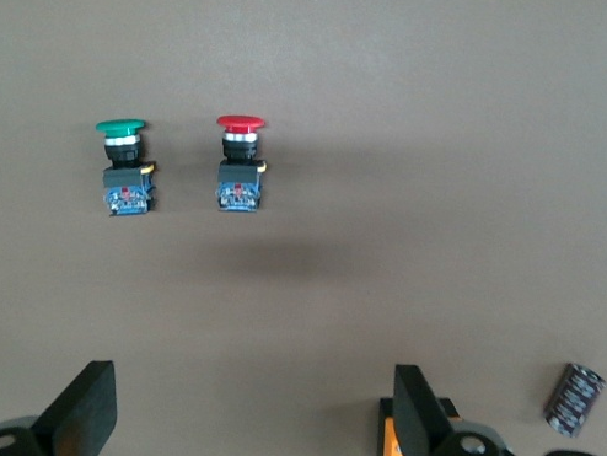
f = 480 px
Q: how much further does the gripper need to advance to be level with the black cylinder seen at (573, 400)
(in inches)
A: 10.3 inches from the fingertips.
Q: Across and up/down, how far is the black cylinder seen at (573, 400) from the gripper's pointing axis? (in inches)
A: You'd move 11.0 inches to the right and 6.2 inches down.
